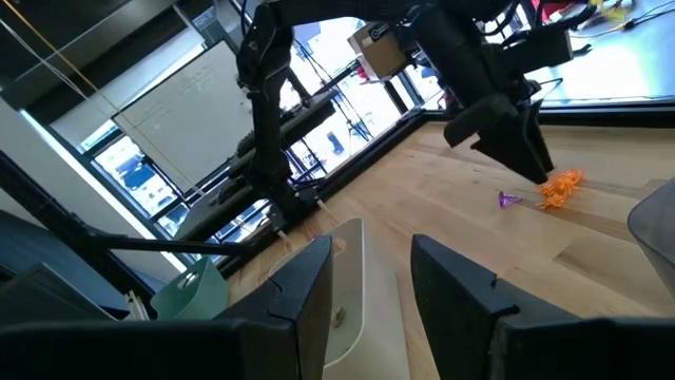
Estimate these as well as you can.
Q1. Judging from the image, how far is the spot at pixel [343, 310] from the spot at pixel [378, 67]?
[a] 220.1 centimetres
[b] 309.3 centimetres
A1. a

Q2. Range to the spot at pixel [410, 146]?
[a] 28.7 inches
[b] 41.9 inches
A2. a

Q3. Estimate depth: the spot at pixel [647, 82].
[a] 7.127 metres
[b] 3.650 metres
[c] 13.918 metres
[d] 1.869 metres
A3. d

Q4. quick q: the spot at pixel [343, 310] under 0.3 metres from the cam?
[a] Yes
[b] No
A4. b

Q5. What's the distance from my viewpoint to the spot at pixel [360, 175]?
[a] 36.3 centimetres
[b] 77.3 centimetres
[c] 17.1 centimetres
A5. b

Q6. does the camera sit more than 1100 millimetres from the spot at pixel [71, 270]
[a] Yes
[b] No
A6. a

